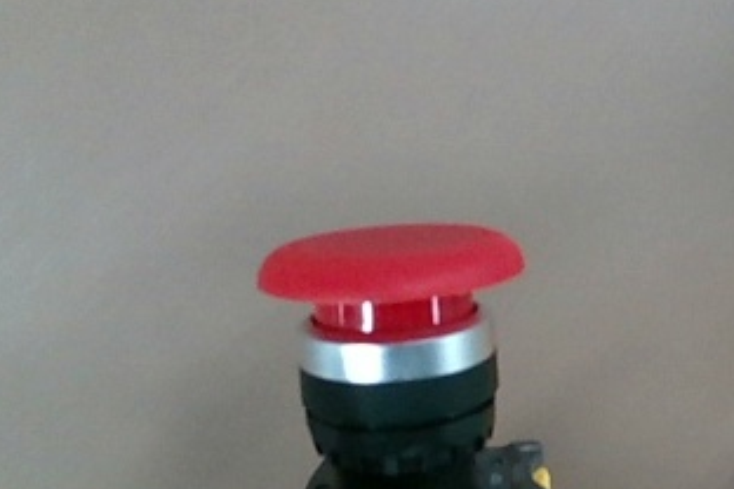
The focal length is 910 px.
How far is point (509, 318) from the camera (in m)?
0.36
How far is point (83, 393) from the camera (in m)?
0.37
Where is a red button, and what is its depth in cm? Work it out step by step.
Pixel: (391, 271)
Opposite edges: (264, 289), (513, 277)
Size in pixels = sqrt((513 - 264)^2 + (289 - 277)^2) = 249 px
True size: about 3.8 cm
Depth = focal length * true size / size in pixels = 910 * 3.8 / 249 = 13.9 cm
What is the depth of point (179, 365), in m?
0.36
